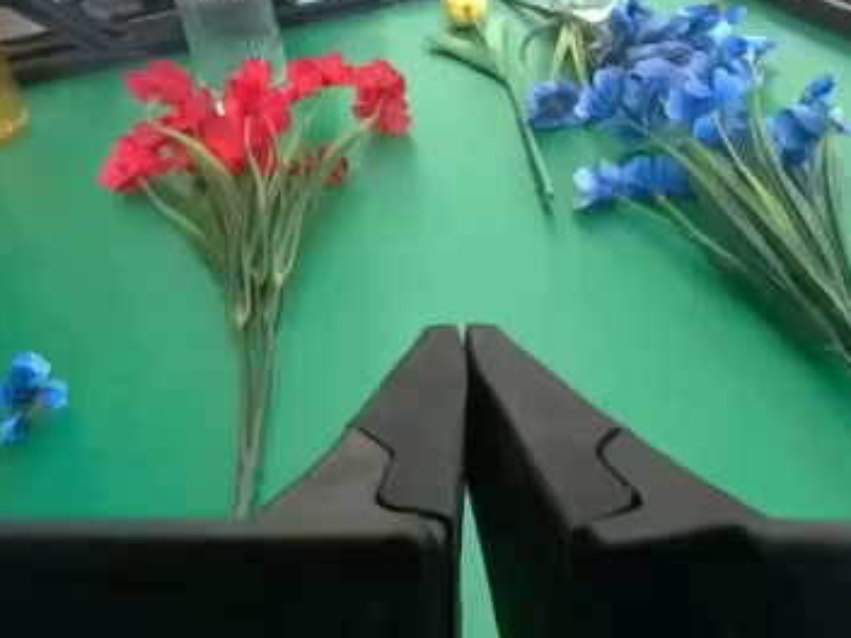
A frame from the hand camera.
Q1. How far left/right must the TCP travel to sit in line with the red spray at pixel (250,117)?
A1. Left 0.086 m

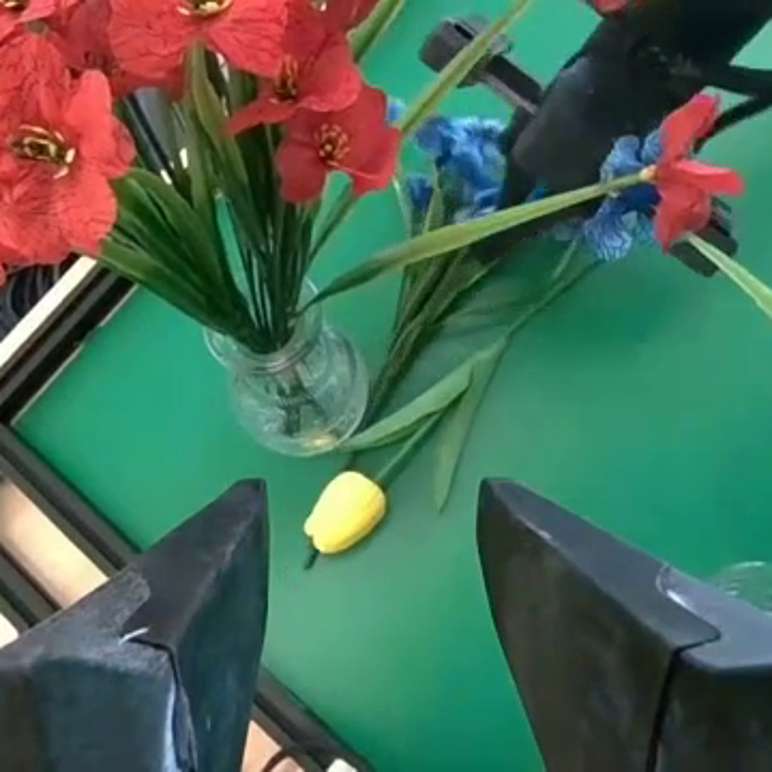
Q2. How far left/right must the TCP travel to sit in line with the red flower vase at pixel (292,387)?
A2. Left 0.018 m

